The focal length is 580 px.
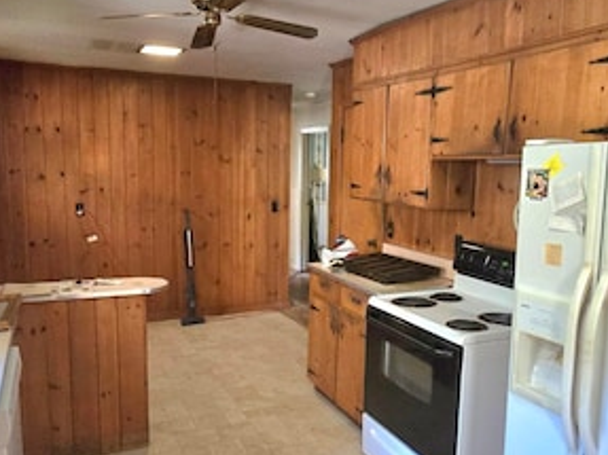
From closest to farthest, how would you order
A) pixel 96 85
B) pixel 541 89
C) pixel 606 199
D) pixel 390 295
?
pixel 606 199 → pixel 541 89 → pixel 390 295 → pixel 96 85

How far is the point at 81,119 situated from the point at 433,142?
3.33 meters

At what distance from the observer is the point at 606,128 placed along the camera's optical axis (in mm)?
2146

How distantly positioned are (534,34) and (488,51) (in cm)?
29

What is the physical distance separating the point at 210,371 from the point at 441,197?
7.05 ft

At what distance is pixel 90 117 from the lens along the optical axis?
5118 mm

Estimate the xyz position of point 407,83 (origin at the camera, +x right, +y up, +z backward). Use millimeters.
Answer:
(600, 825, -3340)

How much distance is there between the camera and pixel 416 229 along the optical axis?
11.9 feet

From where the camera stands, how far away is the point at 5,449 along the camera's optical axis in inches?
62.6

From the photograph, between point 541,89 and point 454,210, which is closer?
point 541,89

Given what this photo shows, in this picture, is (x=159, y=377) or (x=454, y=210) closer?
(x=454, y=210)

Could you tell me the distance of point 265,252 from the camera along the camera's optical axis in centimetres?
589

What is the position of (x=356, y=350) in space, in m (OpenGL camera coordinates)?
(0.30, -0.69, -3.20)

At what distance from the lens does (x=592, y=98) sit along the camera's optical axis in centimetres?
221

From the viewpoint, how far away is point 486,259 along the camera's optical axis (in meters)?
2.86

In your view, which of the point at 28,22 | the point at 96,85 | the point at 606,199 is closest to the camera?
the point at 606,199

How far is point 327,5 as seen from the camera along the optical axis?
3.07 m

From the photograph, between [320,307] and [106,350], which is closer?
[106,350]

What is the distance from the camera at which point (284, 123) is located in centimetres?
580

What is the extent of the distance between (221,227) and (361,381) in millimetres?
2875

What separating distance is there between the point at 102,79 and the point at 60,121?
1.70ft

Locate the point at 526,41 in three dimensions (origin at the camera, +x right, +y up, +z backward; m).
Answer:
(0.98, 0.81, -2.54)

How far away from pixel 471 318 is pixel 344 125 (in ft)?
8.49
